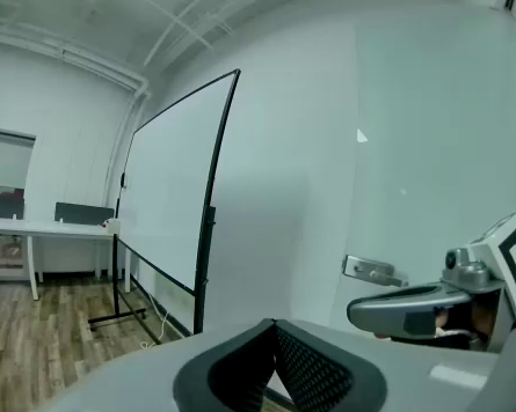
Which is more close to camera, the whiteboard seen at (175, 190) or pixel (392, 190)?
pixel (392, 190)
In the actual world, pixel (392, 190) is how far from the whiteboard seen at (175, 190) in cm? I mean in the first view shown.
approx. 90.9 cm
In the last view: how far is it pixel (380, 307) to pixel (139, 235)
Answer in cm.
approx. 114.3 cm
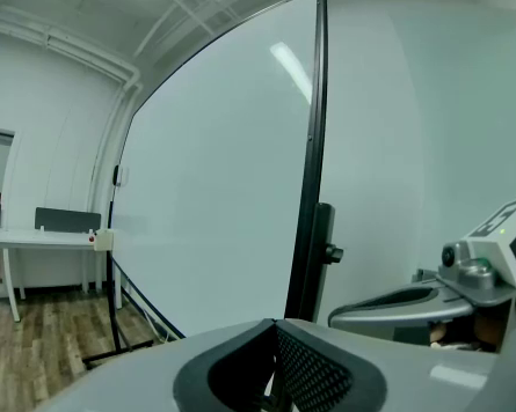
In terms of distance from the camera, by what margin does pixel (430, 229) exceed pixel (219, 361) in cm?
approx. 38.8 cm
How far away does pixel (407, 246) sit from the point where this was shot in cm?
approx. 47.2 cm
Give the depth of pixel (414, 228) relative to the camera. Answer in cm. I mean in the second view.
approx. 47.4 cm
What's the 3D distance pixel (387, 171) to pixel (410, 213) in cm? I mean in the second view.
approx. 17.6 cm
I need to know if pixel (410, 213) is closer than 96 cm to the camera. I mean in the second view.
yes
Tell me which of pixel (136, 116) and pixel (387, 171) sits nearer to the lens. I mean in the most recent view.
pixel (387, 171)
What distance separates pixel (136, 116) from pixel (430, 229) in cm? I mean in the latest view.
approx. 166.8 cm
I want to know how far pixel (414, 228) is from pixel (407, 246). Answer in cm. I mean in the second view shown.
approx. 7.2 cm
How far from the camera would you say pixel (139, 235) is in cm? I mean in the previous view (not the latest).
approx. 92.4 cm
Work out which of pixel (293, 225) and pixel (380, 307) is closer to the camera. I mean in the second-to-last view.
pixel (380, 307)
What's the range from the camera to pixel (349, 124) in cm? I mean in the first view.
approx. 80.8 cm
